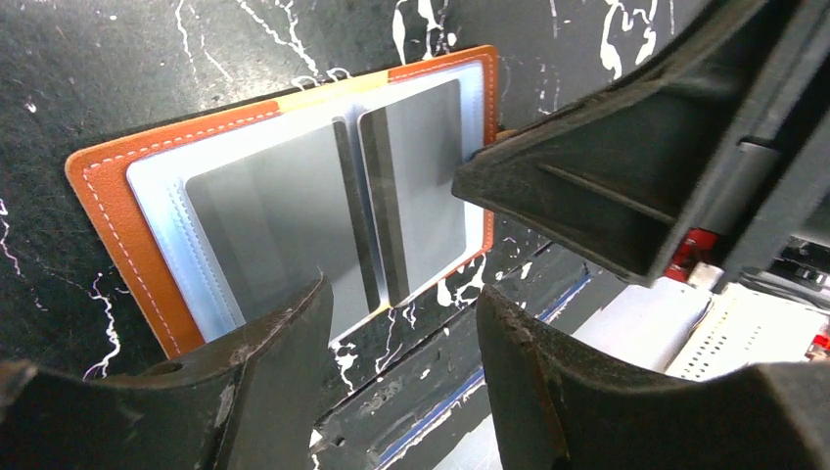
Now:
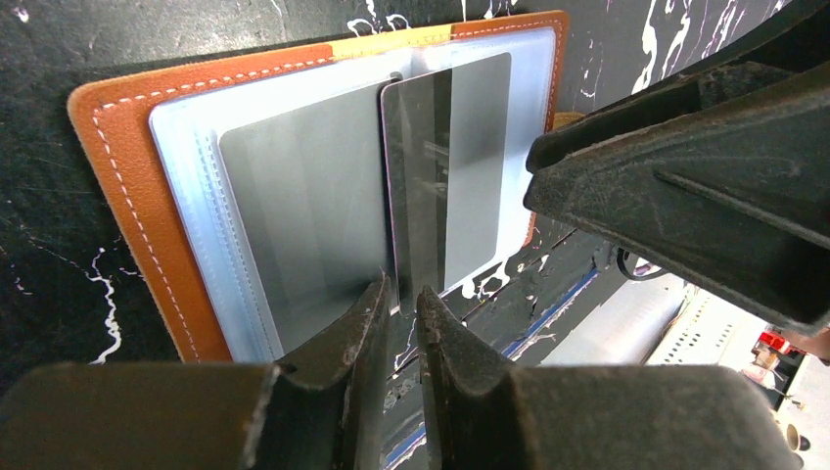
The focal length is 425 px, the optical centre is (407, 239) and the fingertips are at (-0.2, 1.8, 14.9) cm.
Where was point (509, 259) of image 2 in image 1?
[484, 268]
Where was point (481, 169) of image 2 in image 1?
[434, 189]
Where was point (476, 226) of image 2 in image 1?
[433, 236]
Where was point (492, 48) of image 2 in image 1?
[427, 84]
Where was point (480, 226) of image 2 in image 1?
[437, 235]
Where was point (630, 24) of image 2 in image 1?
[585, 46]
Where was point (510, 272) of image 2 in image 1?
[488, 280]
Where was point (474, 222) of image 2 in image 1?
[431, 232]
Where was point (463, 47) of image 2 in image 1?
[400, 87]
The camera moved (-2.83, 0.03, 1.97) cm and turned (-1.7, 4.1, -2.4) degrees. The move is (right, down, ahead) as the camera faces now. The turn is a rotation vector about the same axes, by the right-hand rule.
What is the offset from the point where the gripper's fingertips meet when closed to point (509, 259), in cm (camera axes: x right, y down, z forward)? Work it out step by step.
In image 1: (484, 268)
Lens distortion: small
Corrected for the turn = (484, 268) rotated by (1.7, -4.1, 2.4) degrees = (452, 258)
Parallax in x = 452 − 509 = -57 px
Pixels from centre = 452 − 407 = 45 px
Depth = (focal length × move right − pixels from centre × move ahead) ÷ parallax = (425 × (-2.83) − 45 × 1.97) ÷ (-57) = (-1202.75 − 88.65) ÷ (-57) = -1291.4 ÷ (-57) = 22.7 cm
Right of the camera = (x − centre x) × depth ÷ focal length = (509 − 407) × 22.7 ÷ 425 = 5.4 cm
Down from the camera = (y − centre y) × depth ÷ focal length = (259 − 239) × 22.7 ÷ 425 = 1.1 cm
From the fingertips = (right, down, depth) − fingertips = (5.4, 1.1, 22.7) − (-0.2, 1.8, 14.9) = (5.6, -0.7, 7.8) cm
Would closing now pinch that exact spot? no
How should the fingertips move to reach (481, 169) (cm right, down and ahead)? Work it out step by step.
In image 1: (434, 189)
Lens distortion: small
Corrected for the turn = (434, 189) rotated by (1.7, -4.1, 2.4) degrees = (406, 177)
Parallax in x = 406 − 481 = -75 px
Pixels from centre = 406 − 407 = -1 px
Depth = (focal length × move right − pixels from centre × move ahead) ÷ parallax = (425 × (-2.83) − (-1) × 1.97) ÷ (-75) = (-1202.75 − (-1.97)) ÷ (-75) = -1200.78 ÷ (-75) = 16.0 cm
Right of the camera = (x − centre x) × depth ÷ focal length = (481 − 407) × 16.0 ÷ 425 = 2.8 cm
Down from the camera = (y − centre y) × depth ÷ focal length = (169 − 239) × 16.0 ÷ 425 = -2.6 cm
From the fingertips = (right, down, depth) − fingertips = (2.8, -2.6, 16.0) − (-0.2, 1.8, 14.9) = (3.0, -4.4, 1.1) cm
Would closing now pinch that exact spot? no
